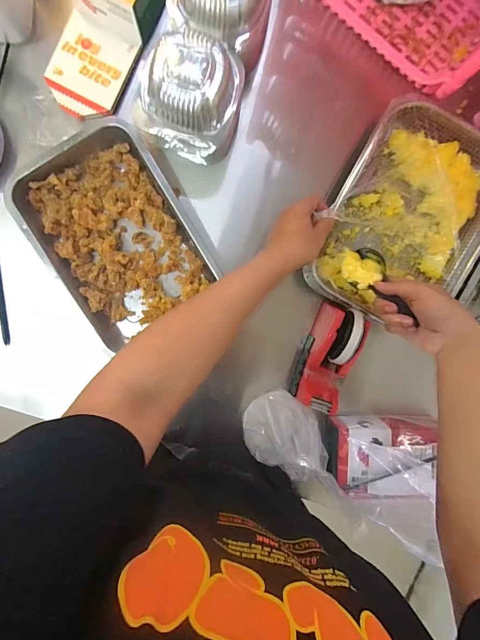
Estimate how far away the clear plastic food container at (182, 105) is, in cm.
46.6
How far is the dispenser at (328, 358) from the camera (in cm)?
51.9
